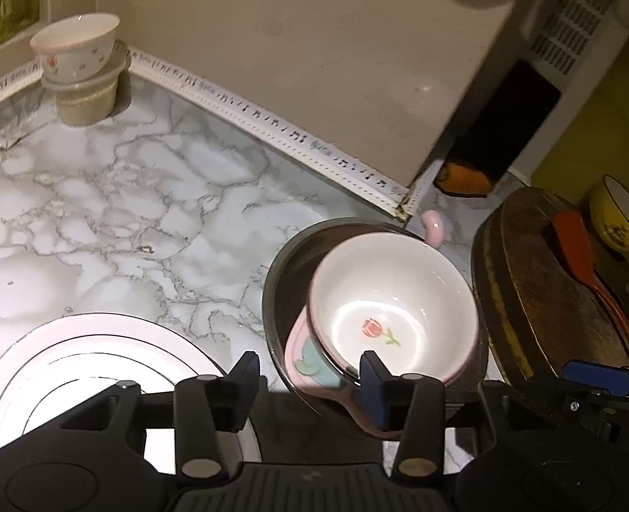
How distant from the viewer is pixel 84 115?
0.367 meters

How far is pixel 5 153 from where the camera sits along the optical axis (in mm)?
321

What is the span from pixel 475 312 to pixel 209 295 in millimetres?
205

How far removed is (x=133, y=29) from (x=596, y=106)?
0.641m

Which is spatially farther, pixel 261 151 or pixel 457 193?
pixel 457 193

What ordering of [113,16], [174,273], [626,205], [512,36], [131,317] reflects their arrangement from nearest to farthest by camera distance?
[131,317] < [174,273] < [113,16] < [512,36] < [626,205]

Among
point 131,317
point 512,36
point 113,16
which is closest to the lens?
point 131,317

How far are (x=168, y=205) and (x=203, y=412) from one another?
30.0cm

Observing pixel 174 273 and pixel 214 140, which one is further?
pixel 214 140

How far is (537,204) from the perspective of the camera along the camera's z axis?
1.401 ft

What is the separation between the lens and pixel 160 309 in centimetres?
27.6

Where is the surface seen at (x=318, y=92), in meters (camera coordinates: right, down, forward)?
(0.004, -0.149, 0.313)

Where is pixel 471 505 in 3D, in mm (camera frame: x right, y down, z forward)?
(25, 40, 45)

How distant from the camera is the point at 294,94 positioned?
12.90 inches

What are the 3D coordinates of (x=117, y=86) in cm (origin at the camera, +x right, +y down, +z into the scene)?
(-25.6, -22.4, 39.8)

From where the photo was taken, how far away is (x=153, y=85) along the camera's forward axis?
1.258 ft

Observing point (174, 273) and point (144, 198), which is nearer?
point (174, 273)

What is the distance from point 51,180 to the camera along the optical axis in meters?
0.318

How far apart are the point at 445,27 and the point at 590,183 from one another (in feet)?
1.414

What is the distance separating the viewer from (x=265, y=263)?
0.330 metres

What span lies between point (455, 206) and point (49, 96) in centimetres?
58.0

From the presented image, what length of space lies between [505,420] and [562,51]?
1.599 feet

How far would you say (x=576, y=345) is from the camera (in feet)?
0.978
